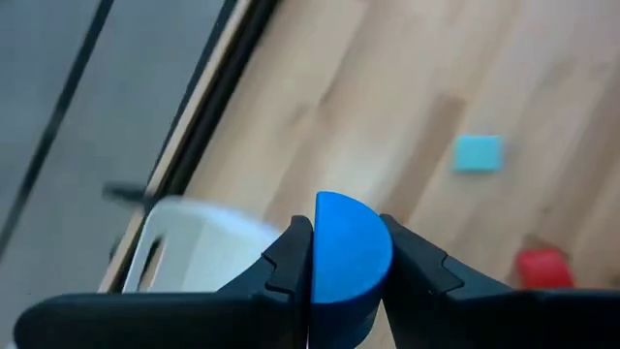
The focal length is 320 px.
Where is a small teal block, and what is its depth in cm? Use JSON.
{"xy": [479, 149], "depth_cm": 27.2}
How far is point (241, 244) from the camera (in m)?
0.332
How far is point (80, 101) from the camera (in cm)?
143.2
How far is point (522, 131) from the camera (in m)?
0.280
